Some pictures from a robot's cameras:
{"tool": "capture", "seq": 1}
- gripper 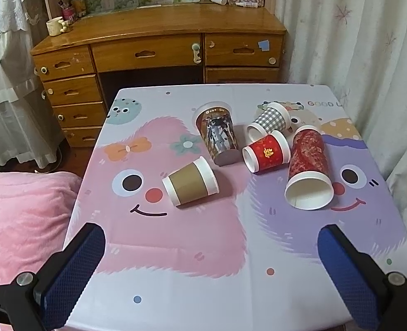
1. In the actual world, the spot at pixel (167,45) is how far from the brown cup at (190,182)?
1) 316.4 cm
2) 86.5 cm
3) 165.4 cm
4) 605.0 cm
2
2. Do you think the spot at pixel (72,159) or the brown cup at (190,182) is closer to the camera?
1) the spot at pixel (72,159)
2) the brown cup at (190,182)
2
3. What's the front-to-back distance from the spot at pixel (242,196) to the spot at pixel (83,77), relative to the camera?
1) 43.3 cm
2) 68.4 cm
2
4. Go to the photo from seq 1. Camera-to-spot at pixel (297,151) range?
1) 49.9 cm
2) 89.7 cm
1
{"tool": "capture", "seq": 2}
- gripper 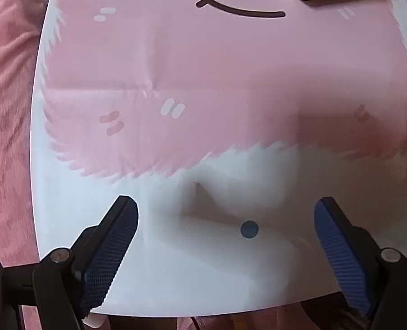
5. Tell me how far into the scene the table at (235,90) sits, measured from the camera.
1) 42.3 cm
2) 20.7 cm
2
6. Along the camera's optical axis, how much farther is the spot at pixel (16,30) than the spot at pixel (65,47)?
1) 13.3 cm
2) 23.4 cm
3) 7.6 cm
1
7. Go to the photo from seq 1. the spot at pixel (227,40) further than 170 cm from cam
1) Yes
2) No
2
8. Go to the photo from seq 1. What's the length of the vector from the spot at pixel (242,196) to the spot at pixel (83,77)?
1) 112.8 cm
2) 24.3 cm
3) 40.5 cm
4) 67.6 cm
1
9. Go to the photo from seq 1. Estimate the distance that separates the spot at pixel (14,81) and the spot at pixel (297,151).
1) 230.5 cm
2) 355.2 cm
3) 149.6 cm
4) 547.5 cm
3
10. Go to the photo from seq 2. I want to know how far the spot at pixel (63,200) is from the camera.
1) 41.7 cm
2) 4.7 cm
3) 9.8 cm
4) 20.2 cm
4
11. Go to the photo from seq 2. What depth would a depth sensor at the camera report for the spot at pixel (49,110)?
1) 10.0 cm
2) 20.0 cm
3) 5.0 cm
2
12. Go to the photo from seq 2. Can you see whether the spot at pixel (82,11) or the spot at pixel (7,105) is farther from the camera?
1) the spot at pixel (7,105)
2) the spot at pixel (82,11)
1
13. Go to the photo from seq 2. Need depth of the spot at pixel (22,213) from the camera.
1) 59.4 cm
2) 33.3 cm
2
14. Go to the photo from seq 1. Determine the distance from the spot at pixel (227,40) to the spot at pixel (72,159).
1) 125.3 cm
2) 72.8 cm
1
